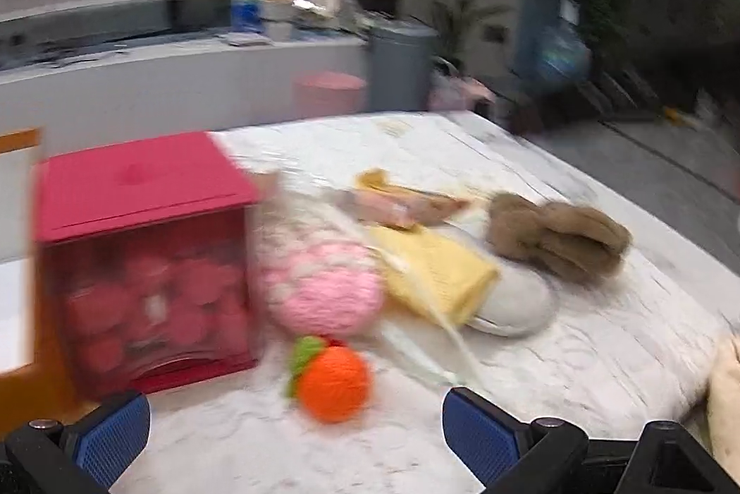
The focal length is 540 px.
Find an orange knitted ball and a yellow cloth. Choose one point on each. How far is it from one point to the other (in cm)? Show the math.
Orange knitted ball: pixel (333, 383), depth ≈ 28.5 cm
Yellow cloth: pixel (437, 272), depth ≈ 36.4 cm
Offset across the image ≈ 9.9 cm
Depth offset = 36.4 − 28.5 = 7.9 cm
Straight-line distance = √(offset across the image² + depth offset²) = √(9.9² + 7.9²) = 12.7 cm
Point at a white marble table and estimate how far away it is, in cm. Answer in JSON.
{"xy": [576, 334], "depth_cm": 35.6}
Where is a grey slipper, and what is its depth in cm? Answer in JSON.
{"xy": [514, 303], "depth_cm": 36.2}
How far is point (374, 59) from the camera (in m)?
1.832
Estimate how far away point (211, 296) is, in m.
0.310
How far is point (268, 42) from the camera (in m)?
1.805
